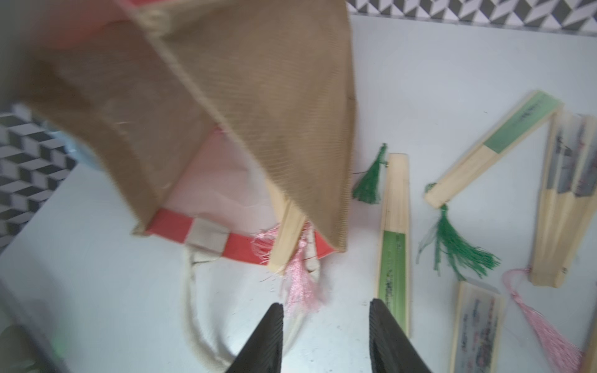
For a person standing opposite the camera and facing it, which side of the bamboo fan at pixel (288, 239) is the green fan at pixel (395, 245) on from their point of view, right or left? Format: JSON -> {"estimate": "left"}
If you read the photo like a line of Hebrew text, does the green fan at pixel (395, 245) come after or before the middle? Format: JSON -> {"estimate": "before"}
